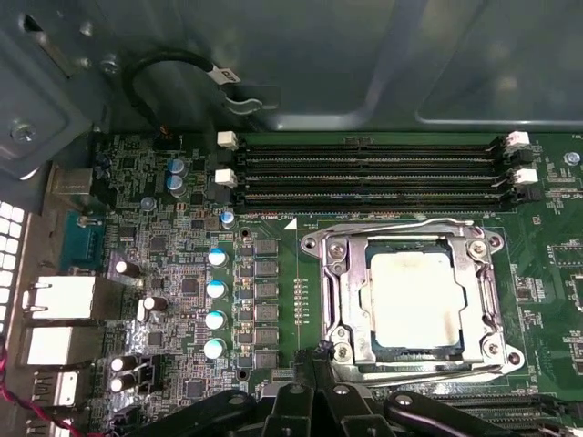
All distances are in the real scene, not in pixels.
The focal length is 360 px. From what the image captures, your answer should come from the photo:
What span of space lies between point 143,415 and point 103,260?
74mm

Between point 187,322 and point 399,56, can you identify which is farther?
point 187,322

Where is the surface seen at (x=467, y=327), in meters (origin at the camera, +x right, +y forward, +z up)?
(0.082, 0.166, -0.048)

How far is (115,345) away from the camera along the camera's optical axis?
0.546 feet

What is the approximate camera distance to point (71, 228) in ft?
0.558

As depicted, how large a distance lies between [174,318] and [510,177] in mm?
179

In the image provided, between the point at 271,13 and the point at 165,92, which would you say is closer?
the point at 271,13

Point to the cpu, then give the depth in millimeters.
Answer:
(412, 297), 168 millimeters

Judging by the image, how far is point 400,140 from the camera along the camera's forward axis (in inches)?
7.79

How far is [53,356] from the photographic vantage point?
0.138m

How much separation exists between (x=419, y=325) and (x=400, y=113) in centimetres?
10.7

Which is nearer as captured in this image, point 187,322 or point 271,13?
point 271,13

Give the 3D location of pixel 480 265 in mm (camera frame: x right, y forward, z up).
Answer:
(94, 177, -21)

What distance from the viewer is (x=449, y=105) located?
0.181 m

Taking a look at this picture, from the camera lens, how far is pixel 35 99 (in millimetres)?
118

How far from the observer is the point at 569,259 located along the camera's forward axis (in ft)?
0.602

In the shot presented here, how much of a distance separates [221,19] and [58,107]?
0.218 ft

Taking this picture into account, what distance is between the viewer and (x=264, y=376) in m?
0.165
